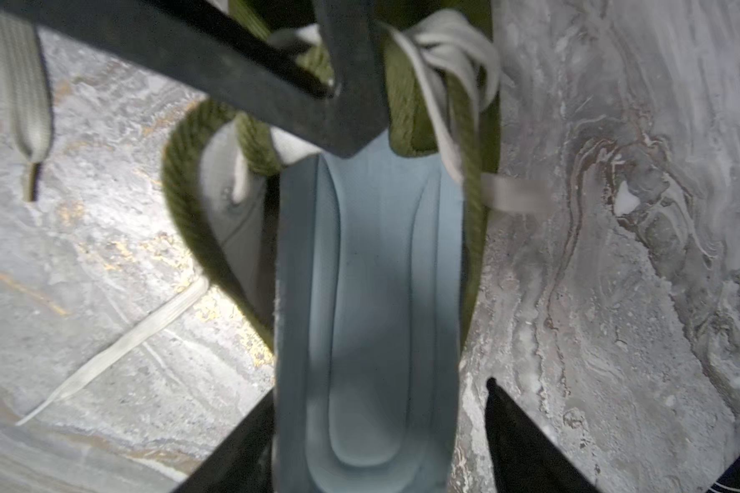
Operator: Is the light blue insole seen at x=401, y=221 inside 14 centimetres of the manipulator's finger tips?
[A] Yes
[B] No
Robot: [A] Yes
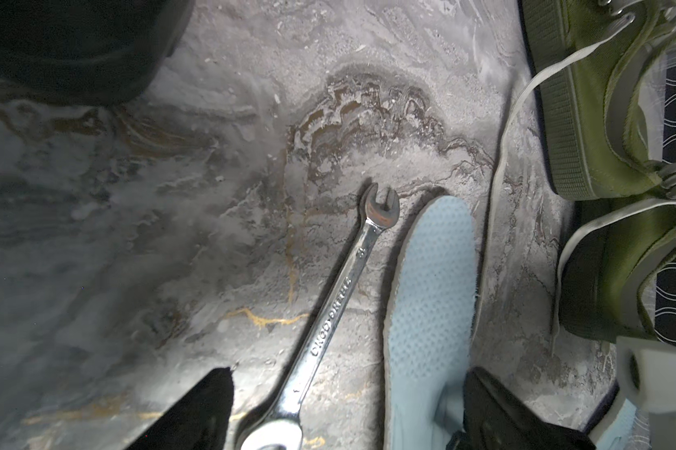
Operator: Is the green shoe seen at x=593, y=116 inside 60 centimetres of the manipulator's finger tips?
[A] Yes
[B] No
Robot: [A] Yes
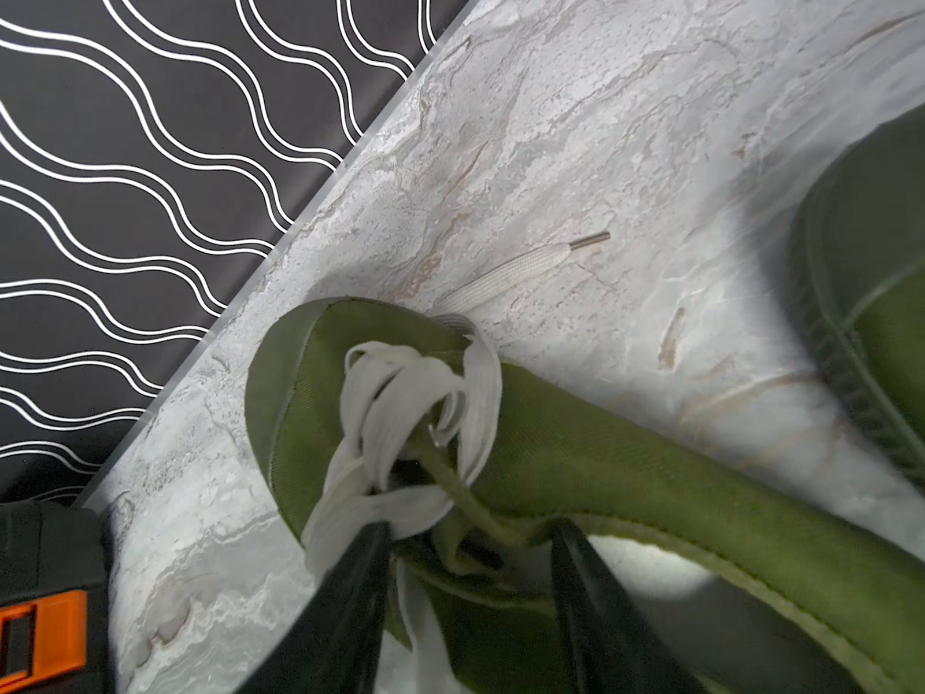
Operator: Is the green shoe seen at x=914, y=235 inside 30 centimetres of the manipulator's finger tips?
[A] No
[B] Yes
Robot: [B] Yes
